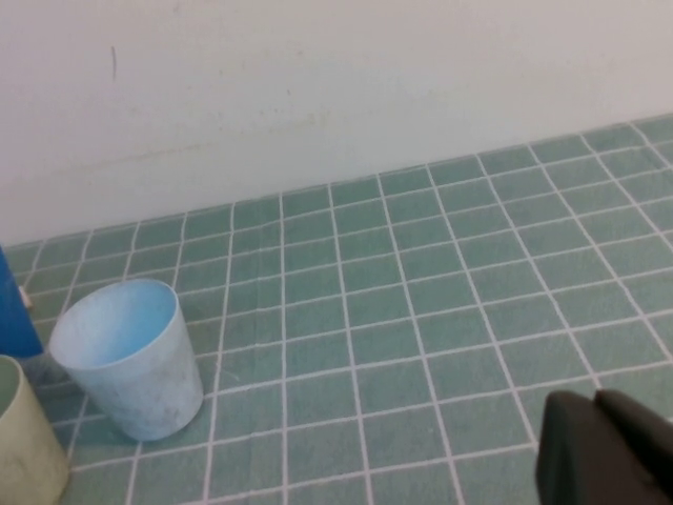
Prompt: Report the depth value at the blue cup. Tell me briefly.
Response: About 349 millimeters.

Prompt: What is the longest dimension of the blue cup? Tell me briefly.
Response: Maybe 100 millimeters.

